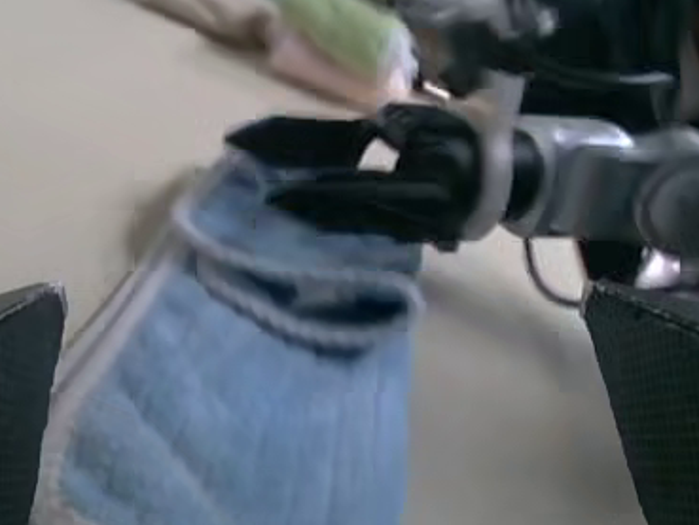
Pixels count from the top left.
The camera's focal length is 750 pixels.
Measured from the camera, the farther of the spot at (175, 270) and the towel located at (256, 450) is the spot at (175, 270).
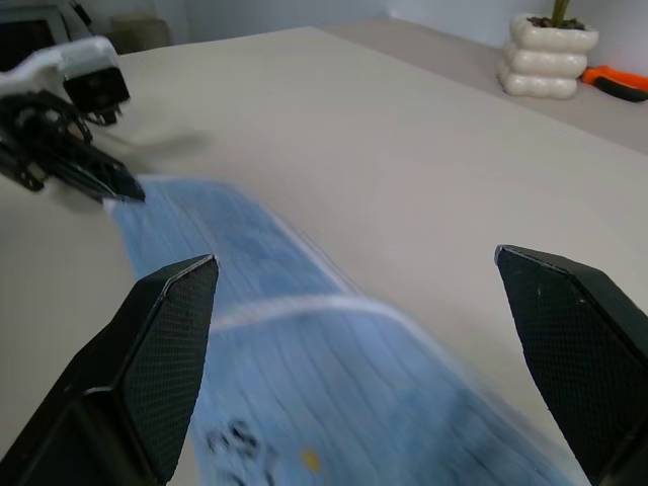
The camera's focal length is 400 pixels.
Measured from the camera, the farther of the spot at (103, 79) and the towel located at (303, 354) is the spot at (103, 79).
